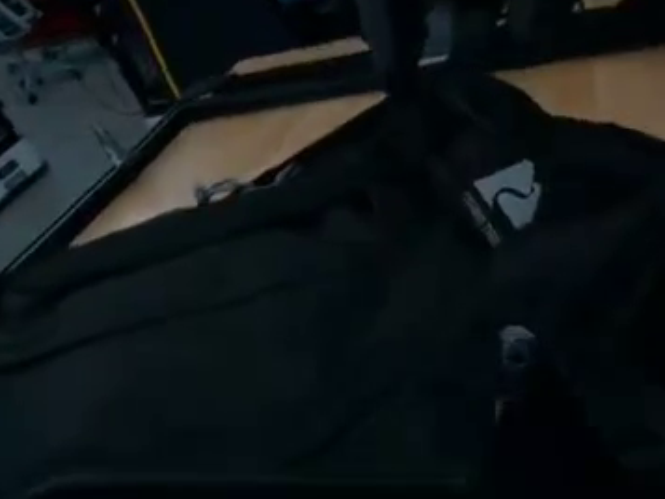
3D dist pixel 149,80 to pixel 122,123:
83 centimeters
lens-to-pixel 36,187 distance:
358 centimeters
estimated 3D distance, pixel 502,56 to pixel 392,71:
44 centimeters
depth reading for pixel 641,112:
46 centimeters
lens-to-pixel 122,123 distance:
389 centimeters
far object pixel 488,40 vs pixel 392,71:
Pixel 488,40
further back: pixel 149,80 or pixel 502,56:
Pixel 149,80
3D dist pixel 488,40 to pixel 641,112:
19 centimeters
